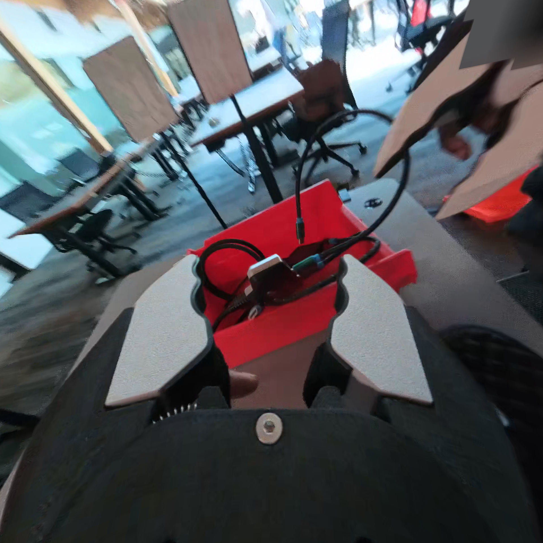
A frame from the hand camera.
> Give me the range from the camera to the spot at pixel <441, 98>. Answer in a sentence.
The depth of the spot at pixel <441, 98> is 0.15 meters.
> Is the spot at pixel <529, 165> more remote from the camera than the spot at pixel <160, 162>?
No.
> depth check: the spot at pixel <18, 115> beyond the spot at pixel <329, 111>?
Yes.
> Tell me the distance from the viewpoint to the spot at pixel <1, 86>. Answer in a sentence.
In camera coordinates, the spot at pixel <1, 86> has a depth of 3.60 meters.
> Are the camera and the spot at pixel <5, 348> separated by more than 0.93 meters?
Yes.
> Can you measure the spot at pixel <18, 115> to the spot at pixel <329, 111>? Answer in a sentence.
The straight-line distance between the spot at pixel <18, 115> and the spot at pixel <329, 111> is 5.22 meters.
